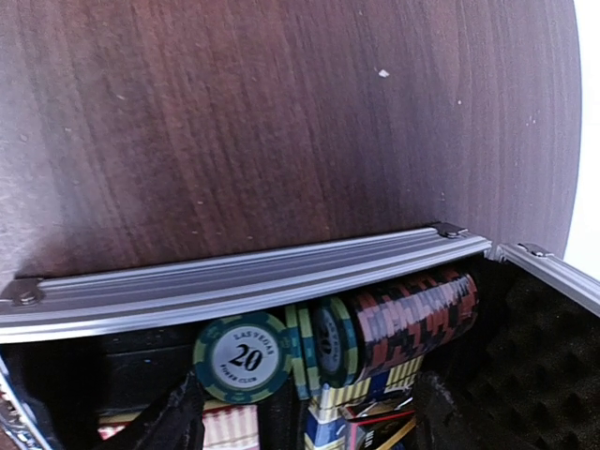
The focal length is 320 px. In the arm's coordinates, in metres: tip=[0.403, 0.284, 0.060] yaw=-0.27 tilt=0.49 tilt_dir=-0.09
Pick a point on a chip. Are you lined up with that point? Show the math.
Chip: pixel (242, 352)
Going straight down, the gripper lands at: (275, 344)
Error right in the image ≈ -0.012 m
Error up in the image ≈ 0.000 m
Image right, in the arm's axes = (cos(yaw), sin(yaw)) = (cos(-0.27), sin(-0.27)) = (0.964, -0.267)
Image up, in the arm's axes = (-sin(yaw), cos(yaw)) = (0.267, 0.964)
Move = error right × image right + error up × image up = -0.012 × (0.964, -0.267) + 0.000 × (0.267, 0.964) = (-0.012, 0.003) m
Target = tip + move = (0.403, 0.284) + (-0.012, 0.003) = (0.391, 0.287) m
Distance to move = √((-0.012)² + 0.003²) = 0.012 m
Lined up (within 0.02 m)? 0.012 < 0.02, so yes
